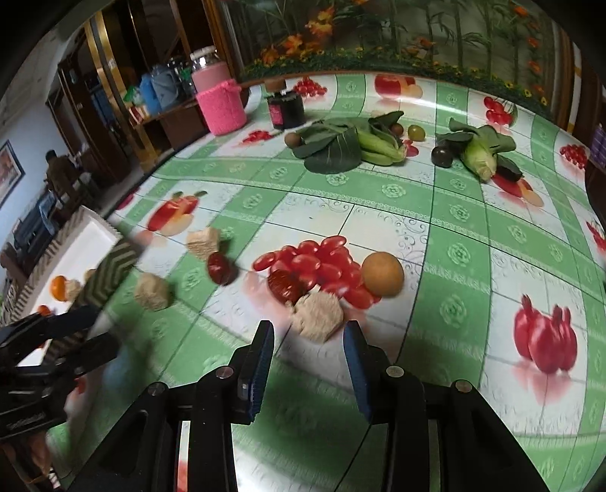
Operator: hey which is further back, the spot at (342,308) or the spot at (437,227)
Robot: the spot at (437,227)
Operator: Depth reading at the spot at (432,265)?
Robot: 15.2 cm
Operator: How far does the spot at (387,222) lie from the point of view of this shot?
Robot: 18.1 cm
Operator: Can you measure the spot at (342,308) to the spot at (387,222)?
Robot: 8.4 cm
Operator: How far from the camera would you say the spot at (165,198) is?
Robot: 27.5 cm
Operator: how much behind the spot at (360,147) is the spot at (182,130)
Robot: 96.8 cm
